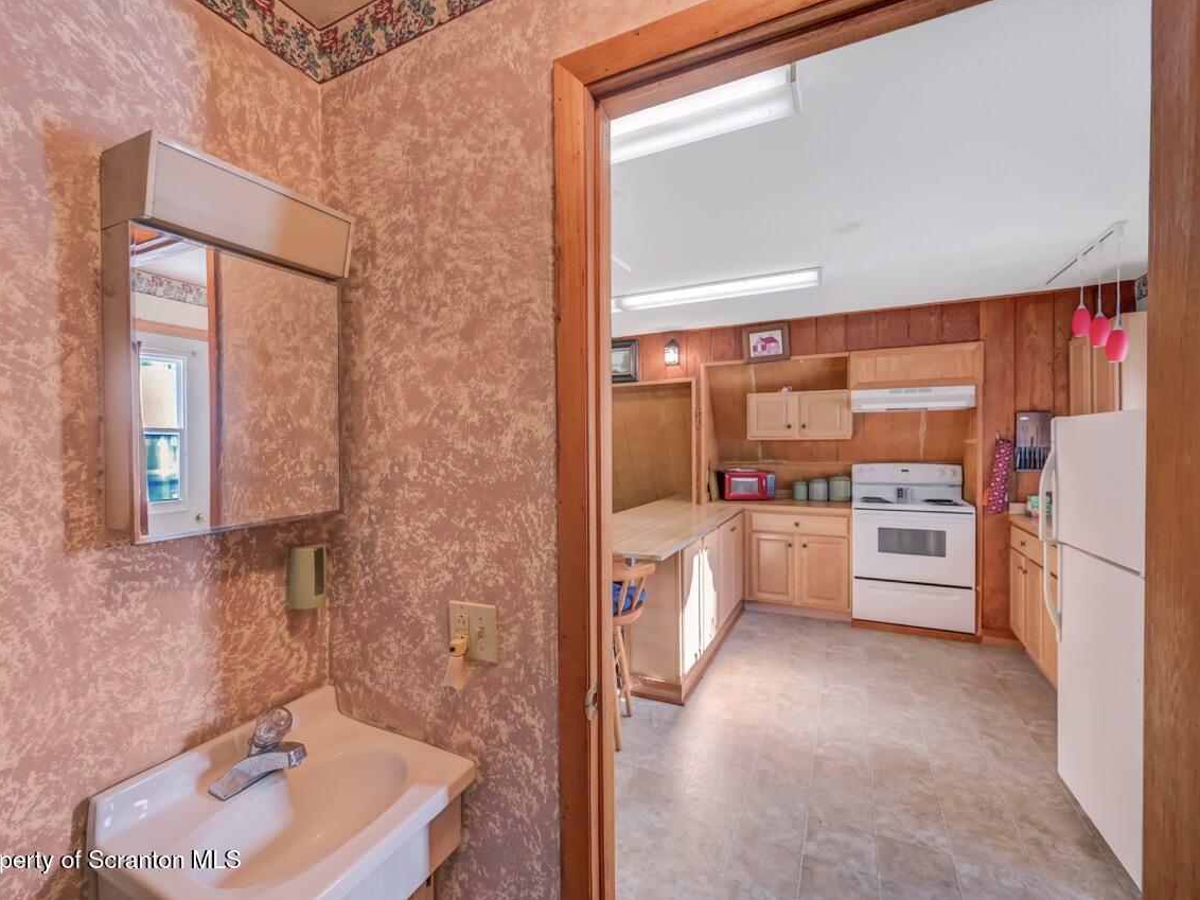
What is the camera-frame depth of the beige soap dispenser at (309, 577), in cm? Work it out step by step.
Edges: (306, 545), (305, 610)
Real span across the line of sight ≈ 14.8 cm
Span in pixels = √((306 − 305)² + (610 − 545)²) = 65 px
Focal length ≈ 570 px
Distance = focal length × real span ÷ span in pixels = 570 × 14.8 ÷ 65 = 129.8 cm
